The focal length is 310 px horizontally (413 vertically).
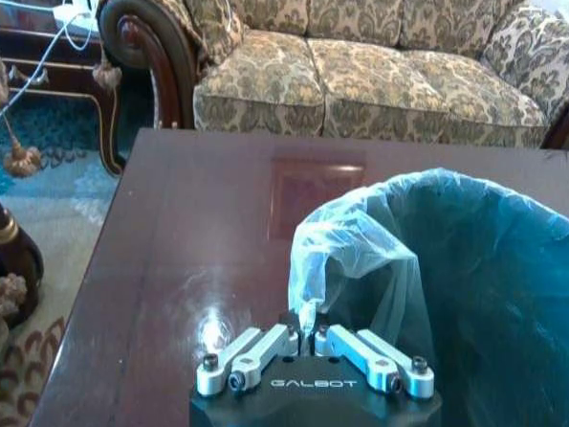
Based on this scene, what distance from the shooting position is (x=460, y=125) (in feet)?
4.404

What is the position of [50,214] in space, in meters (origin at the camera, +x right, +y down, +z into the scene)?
(-1.008, 0.005, 1.337)

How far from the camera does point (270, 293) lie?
54.2cm

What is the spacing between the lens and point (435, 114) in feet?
4.299

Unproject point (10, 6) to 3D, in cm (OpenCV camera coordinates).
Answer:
(-109.7, -62.0, 125.7)

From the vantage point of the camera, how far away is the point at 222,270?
56.6 centimetres

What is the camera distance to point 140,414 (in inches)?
15.56

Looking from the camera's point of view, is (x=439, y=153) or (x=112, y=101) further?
(x=112, y=101)

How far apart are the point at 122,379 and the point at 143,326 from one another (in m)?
0.067

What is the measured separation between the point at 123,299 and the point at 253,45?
45.99 inches

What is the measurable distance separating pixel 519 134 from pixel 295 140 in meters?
1.144

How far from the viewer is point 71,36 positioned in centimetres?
118.9

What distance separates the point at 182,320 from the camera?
49.0 cm

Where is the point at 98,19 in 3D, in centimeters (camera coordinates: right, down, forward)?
(-65.7, -51.2, 109.9)

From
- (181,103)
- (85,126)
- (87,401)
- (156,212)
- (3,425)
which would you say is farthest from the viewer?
(85,126)

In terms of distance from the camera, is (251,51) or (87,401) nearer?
(87,401)

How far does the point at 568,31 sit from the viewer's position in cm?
148.0

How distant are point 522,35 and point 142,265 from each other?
2007mm

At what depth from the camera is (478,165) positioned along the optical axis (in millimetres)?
935

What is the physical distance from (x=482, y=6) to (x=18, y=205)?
95.04 inches

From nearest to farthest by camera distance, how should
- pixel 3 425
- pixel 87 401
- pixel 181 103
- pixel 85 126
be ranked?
pixel 87 401
pixel 3 425
pixel 181 103
pixel 85 126

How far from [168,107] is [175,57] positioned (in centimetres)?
14.9
